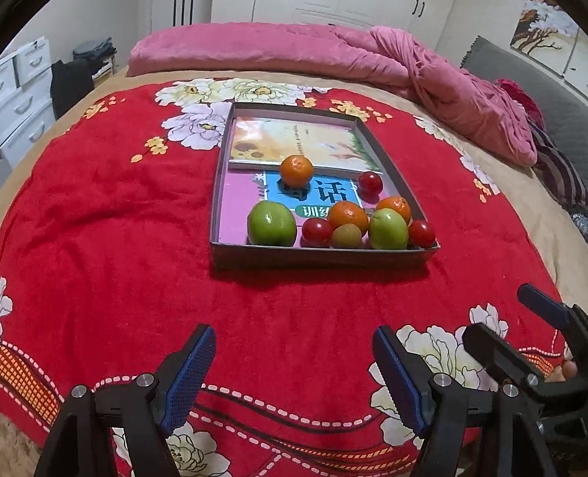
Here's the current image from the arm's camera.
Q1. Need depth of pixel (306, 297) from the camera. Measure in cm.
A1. Around 21.4 centimeters

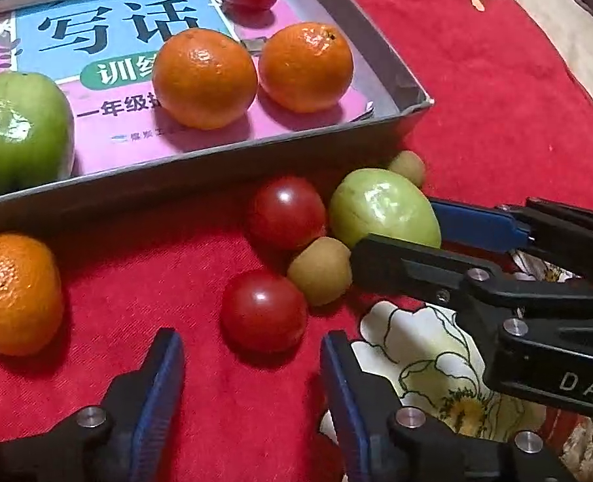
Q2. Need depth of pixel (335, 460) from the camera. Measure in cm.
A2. Around 13.1 centimeters

